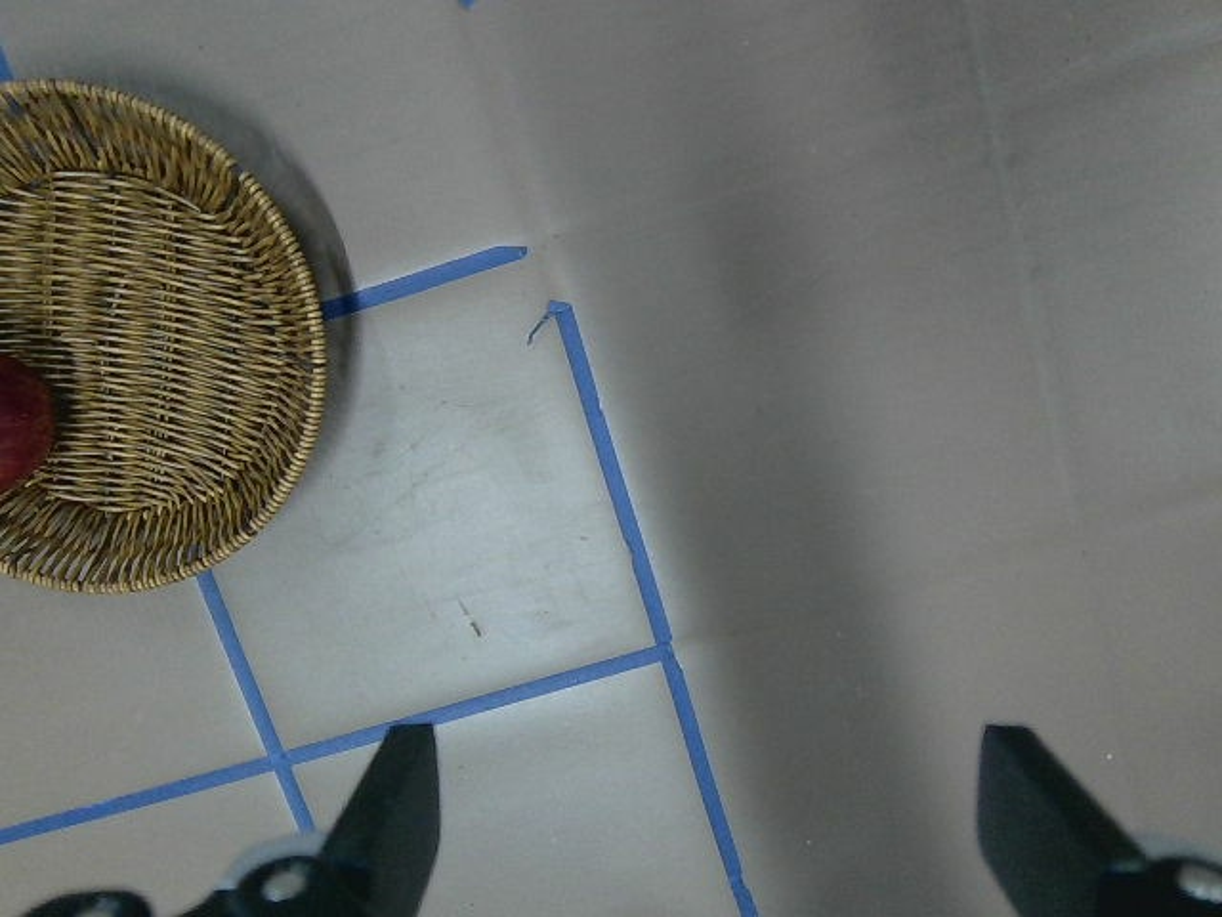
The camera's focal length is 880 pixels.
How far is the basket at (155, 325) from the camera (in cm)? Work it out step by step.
Actual size ≈ 23.2 cm
Edges: (165, 111), (165, 583)
Size in pixels = 583 - 111 = 472 px
Depth = focal length * actual size / size in pixels = 880 * 23.2 / 472 = 43.3 cm
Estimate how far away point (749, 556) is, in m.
0.490
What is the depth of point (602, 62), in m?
0.444
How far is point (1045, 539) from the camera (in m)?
0.490
